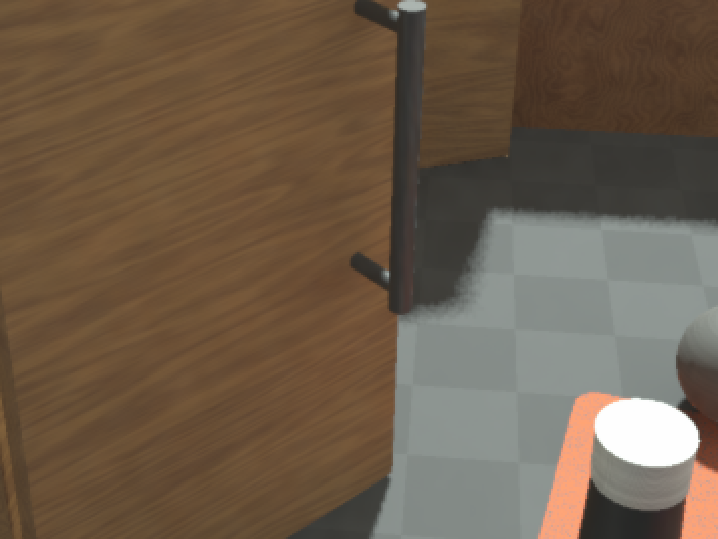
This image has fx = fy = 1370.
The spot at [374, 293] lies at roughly 653 millimetres from the camera.
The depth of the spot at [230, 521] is 654 millimetres.
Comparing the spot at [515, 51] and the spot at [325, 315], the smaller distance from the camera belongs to the spot at [325, 315].
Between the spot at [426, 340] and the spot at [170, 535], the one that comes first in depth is the spot at [170, 535].
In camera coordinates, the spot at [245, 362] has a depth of 610 millimetres.
